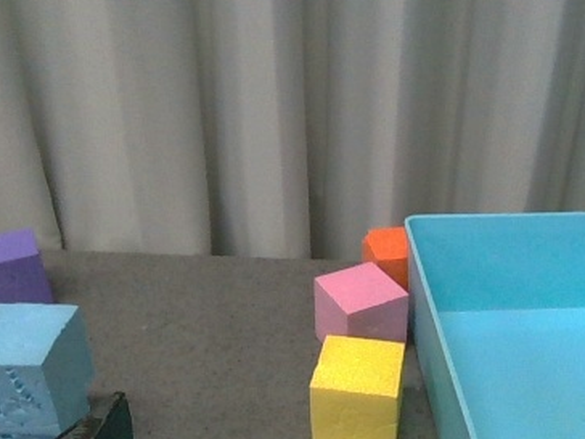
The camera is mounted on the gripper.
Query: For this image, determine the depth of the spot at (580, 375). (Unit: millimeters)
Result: about 507mm
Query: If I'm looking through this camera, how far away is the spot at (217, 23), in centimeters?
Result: about 62.8cm
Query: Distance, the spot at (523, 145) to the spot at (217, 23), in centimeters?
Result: about 32.1cm
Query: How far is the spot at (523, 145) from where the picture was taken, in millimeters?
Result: about 635mm
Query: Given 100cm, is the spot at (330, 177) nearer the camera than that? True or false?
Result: true
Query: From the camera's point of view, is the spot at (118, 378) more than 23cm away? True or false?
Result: true
